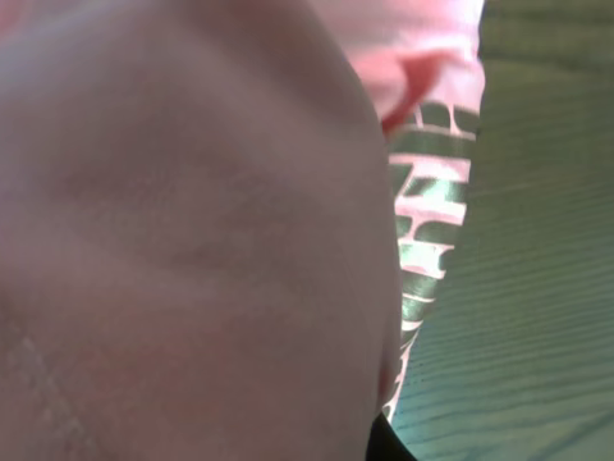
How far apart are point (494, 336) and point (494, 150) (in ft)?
0.294

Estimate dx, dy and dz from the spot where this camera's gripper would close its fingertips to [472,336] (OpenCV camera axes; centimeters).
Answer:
(8.2, 1.7, 10.6)

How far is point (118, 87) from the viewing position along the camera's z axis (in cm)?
11.3

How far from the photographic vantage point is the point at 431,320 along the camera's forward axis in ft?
0.643

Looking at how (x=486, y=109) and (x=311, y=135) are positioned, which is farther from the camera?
(x=486, y=109)

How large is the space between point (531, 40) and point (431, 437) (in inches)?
7.55

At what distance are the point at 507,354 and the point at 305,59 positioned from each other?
0.169 metres

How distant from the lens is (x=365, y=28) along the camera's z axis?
0.153 meters

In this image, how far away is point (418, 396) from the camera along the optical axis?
202mm

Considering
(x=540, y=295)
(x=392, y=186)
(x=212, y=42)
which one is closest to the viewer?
(x=212, y=42)

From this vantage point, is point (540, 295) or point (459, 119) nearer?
point (459, 119)

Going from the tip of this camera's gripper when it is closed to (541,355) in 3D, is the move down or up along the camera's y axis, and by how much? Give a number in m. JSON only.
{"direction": "down", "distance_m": 0.029}

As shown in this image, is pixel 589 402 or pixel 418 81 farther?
pixel 589 402

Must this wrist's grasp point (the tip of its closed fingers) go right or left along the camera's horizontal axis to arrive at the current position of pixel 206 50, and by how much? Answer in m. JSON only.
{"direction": "left", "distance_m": 0.031}

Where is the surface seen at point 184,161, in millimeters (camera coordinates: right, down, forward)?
(-33, -18, 111)

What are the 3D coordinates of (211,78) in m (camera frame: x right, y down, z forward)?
(-0.030, -0.047, 0.129)

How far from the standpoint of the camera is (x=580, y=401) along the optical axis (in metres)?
0.219

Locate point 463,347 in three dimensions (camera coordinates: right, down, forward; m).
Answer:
(0.076, 0.057, 0.201)

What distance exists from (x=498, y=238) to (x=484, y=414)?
91 mm

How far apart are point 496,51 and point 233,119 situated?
124 millimetres

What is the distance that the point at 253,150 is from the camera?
12.4cm

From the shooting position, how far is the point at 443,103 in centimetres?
16.4

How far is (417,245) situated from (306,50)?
0.089m

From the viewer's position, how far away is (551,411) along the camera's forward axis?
21.7 cm

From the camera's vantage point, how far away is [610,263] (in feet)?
0.679

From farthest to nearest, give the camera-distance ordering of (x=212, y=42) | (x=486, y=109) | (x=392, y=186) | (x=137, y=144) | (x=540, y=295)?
(x=540, y=295) → (x=486, y=109) → (x=392, y=186) → (x=212, y=42) → (x=137, y=144)

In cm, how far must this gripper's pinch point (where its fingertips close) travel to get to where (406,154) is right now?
10.0
